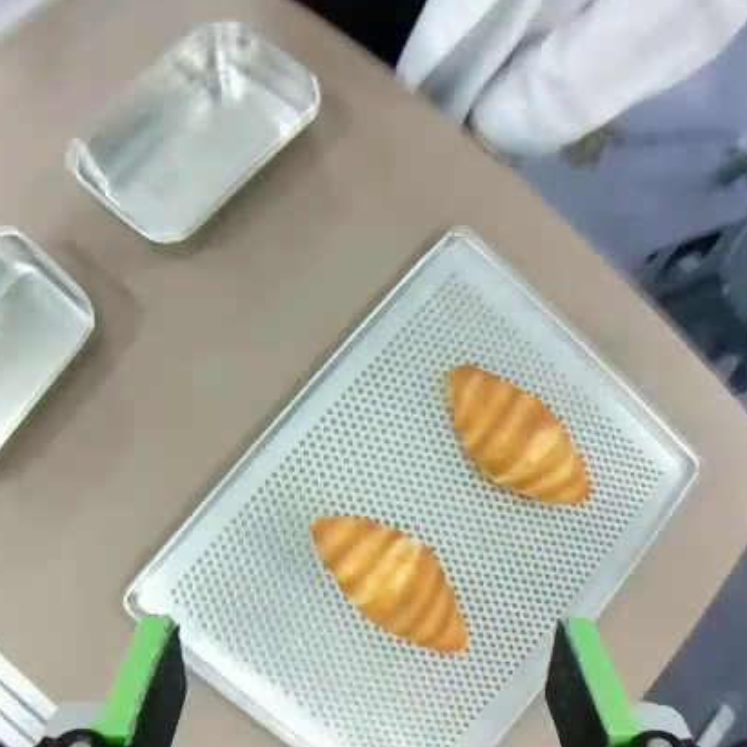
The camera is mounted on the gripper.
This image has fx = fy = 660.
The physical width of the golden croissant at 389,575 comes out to 6.5 cm.
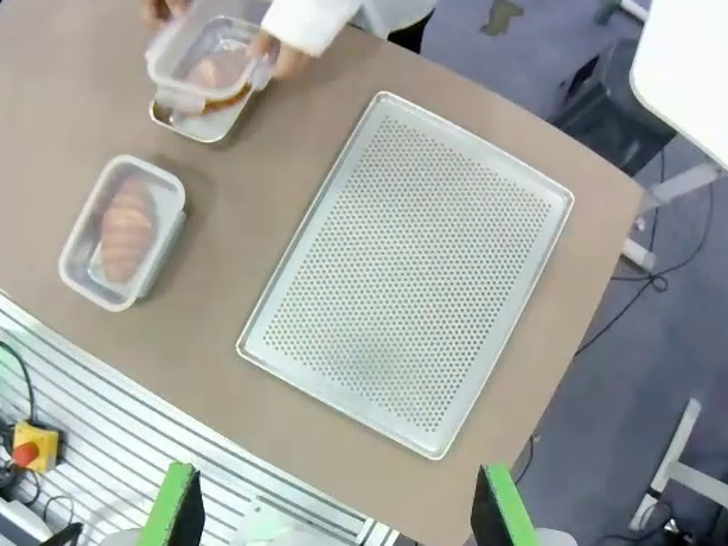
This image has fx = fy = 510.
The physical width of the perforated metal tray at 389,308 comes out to 30.6 cm.
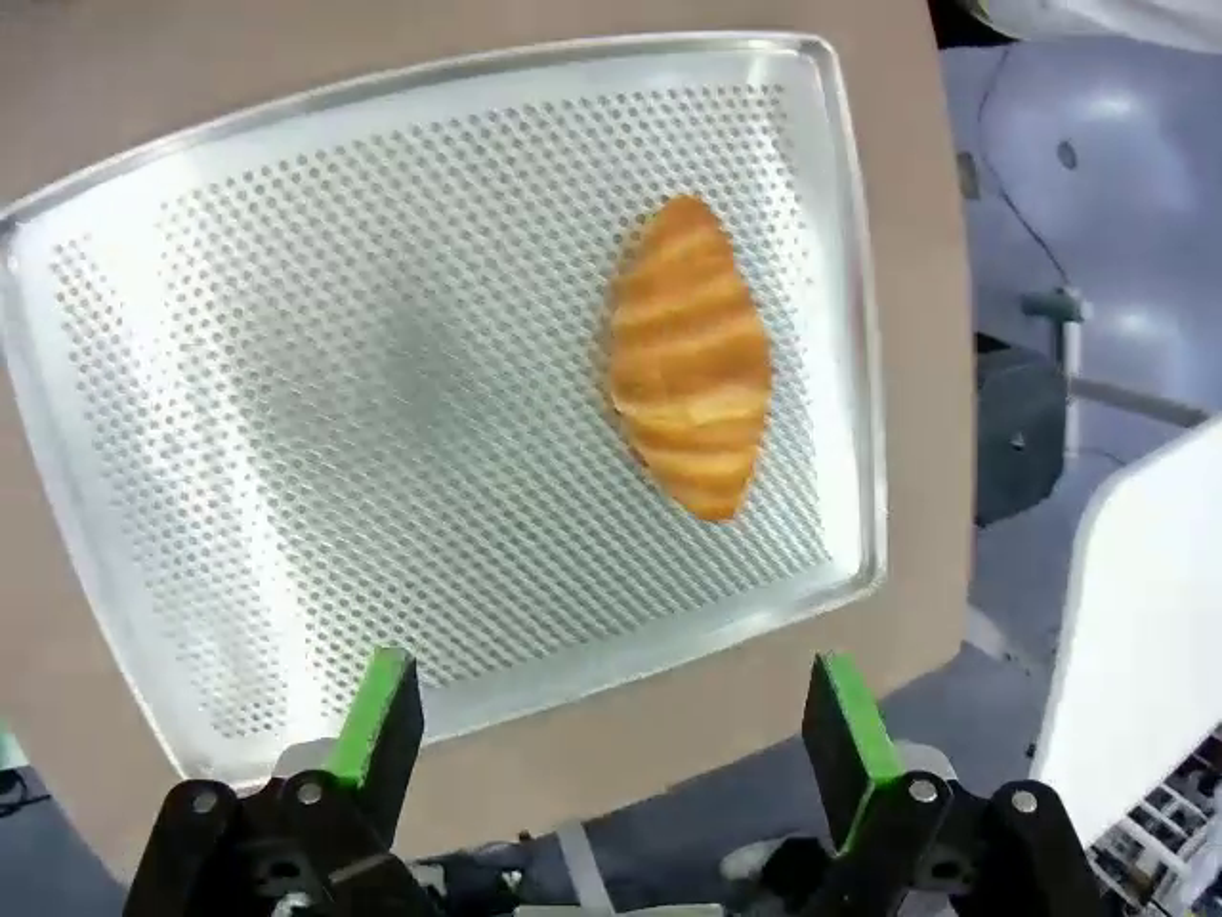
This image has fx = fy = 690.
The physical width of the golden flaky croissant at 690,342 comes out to 6.6 cm.
